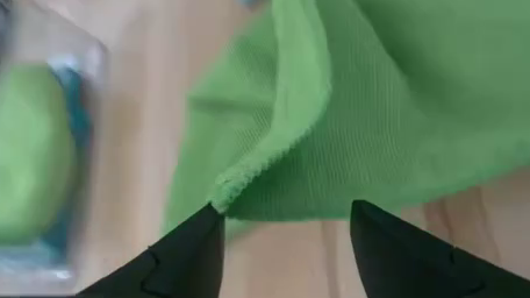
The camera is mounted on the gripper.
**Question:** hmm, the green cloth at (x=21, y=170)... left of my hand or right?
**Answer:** left

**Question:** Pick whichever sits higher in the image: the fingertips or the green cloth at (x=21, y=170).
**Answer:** the green cloth at (x=21, y=170)

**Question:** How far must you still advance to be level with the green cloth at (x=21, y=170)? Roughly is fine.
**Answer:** 7 inches

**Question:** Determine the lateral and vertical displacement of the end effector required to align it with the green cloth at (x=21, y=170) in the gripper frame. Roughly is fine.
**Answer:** left 8 inches, down 2 inches

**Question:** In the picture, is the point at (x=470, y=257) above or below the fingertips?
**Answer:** below

